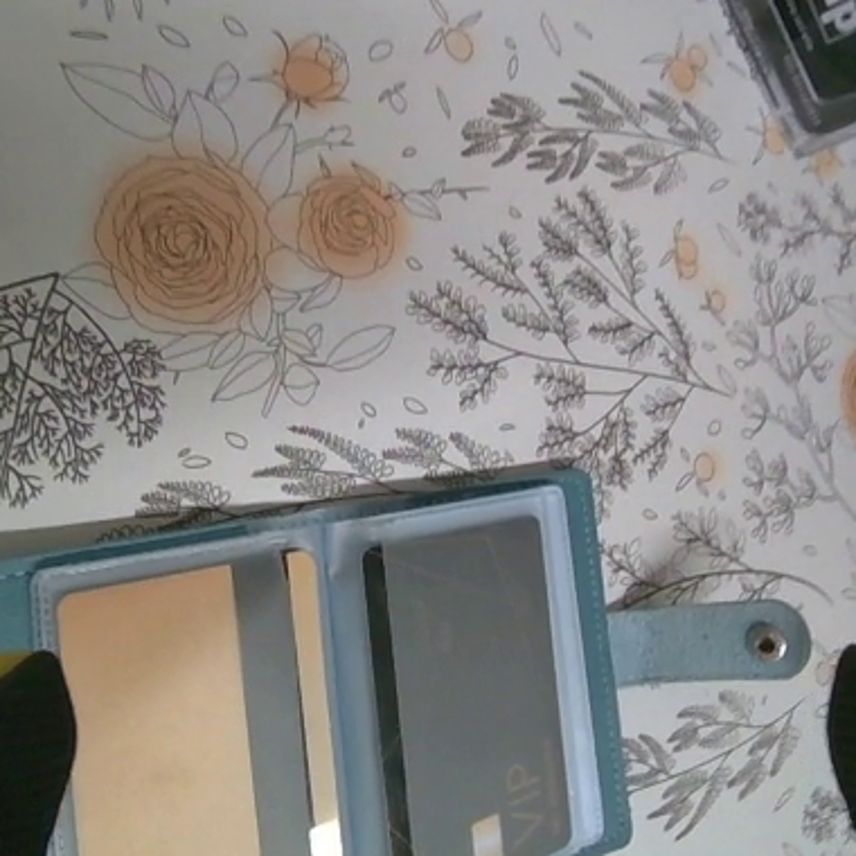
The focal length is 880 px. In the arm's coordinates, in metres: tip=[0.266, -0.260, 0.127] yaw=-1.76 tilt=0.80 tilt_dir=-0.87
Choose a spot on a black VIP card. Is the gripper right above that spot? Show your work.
Black VIP card: pixel (460, 636)
Spot straight below the gripper: (174, 600)
Offset right in the image ≈ 0.070 m
Offset up in the image ≈ -0.013 m
Image right, in the arm's axes = (cos(yaw), sin(yaw)) = (cos(-1.76), sin(-1.76)) = (-0.188, -0.982)
Image up, in the arm's axes = (-sin(yaw), cos(yaw)) = (0.982, -0.188)
Move = offset right × image right + offset up × image up = 0.070 × (-0.188, -0.982) + (-0.013) × (0.982, -0.188) = (-0.026, -0.066) m
Goal = tip + move = (0.266, -0.260) + (-0.026, -0.066) = (0.240, -0.326) m
Length of the move = √((-0.026)² + (-0.066)²) = 0.071 m
Lined up (within 0.02 m)? 0.071 ≥ 0.02, so no
